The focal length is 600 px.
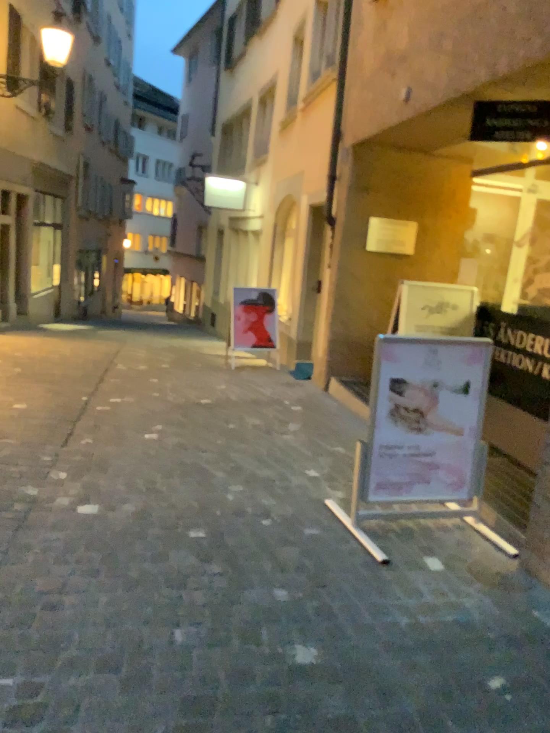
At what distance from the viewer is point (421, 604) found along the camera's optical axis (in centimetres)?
242

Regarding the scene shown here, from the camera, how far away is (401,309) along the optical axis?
4891mm

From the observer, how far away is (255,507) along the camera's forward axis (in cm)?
326

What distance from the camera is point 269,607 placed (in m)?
2.33

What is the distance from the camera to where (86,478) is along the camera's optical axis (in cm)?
349

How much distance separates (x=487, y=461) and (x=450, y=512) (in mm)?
1018

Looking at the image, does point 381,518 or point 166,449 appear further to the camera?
point 166,449

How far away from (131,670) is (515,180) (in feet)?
13.8

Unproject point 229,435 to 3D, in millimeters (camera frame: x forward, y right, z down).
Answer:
(4523, -338, 579)

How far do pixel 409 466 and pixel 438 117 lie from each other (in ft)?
8.64

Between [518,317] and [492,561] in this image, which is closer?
[492,561]

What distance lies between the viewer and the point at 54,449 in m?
3.93

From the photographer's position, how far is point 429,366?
307 cm

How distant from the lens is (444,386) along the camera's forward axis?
3113mm

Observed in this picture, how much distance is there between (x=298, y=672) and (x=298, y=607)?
1.25 ft

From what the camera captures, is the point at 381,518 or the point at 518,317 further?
the point at 518,317

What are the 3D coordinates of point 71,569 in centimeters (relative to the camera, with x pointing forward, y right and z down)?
(248, -84, 87)

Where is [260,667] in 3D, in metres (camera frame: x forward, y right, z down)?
(1.98, -0.04, 1.02)

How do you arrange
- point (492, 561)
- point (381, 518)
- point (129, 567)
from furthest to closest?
point (381, 518), point (492, 561), point (129, 567)

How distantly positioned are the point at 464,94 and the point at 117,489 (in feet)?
10.5

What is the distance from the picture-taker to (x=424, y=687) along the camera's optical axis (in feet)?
6.36

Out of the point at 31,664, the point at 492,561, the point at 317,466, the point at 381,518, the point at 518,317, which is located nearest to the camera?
the point at 31,664

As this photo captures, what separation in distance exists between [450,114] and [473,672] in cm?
357
